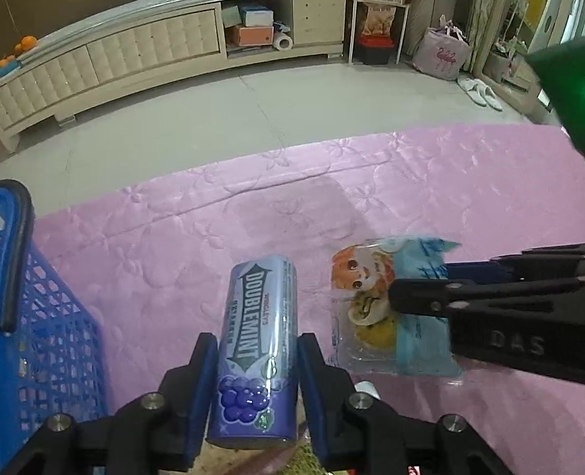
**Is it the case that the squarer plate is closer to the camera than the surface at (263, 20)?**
I can't spot any squarer plate.

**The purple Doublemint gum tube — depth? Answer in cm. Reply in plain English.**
About 10.5 centimeters.

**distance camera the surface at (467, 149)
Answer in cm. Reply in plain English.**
Roughly 33.7 centimeters from the viewpoint.

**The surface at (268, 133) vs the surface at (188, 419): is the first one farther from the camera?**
Yes.

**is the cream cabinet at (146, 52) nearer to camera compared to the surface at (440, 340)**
No.

